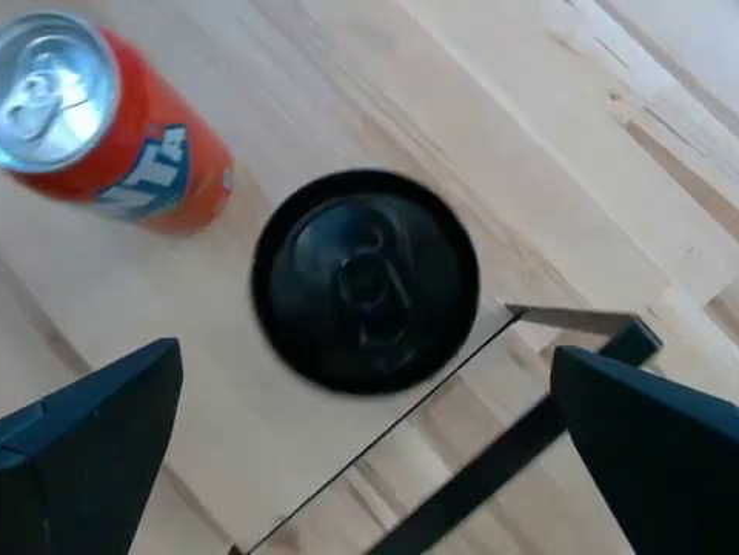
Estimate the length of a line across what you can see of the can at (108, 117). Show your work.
True size ≈ 5.8 cm
Edges: (52, 197), (146, 63)
Size in the image = sqrt((146 - 52)^2 + (197 - 63)^2) = 164 px
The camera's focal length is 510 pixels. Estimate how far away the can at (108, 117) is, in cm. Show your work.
Distance from the camera = focal length * true size / size in the image = 510 * 5.8 / 164 = 18.0 cm
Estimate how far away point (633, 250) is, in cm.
30.6
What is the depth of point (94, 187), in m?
0.179
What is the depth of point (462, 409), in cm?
31.3
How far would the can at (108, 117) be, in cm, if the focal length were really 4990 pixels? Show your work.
Distance from the camera = focal length * true size / size in the image = 4990 * 5.8 / 164 = 176.5 cm
